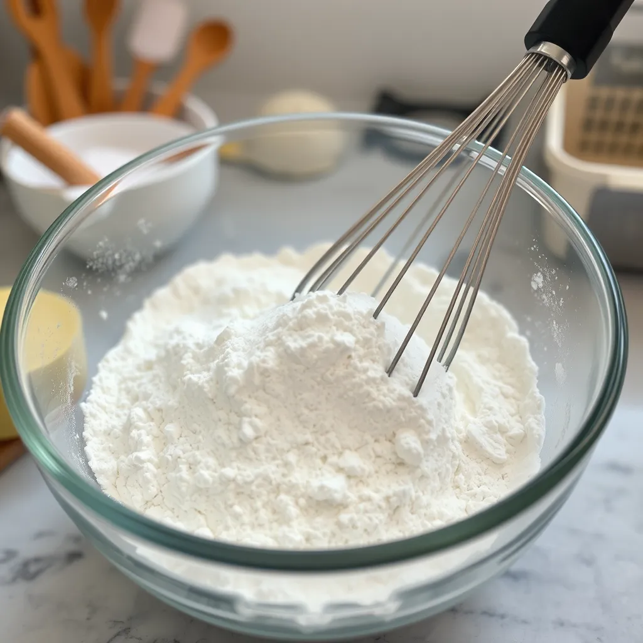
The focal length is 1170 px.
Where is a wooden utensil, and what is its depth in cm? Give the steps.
Location: (196, 63)
Edges: (159, 114), (224, 23)
Size in pixels = sqrt((224 - 159)^2 + (114 - 23)^2) = 112 px
True size ≈ 9.0 cm
Distance = focal length * true size / size in pixels = 1170 * 9.0 / 112 = 94.0 cm
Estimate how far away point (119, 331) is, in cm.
79.4
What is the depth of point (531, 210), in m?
0.746
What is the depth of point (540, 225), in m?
0.740
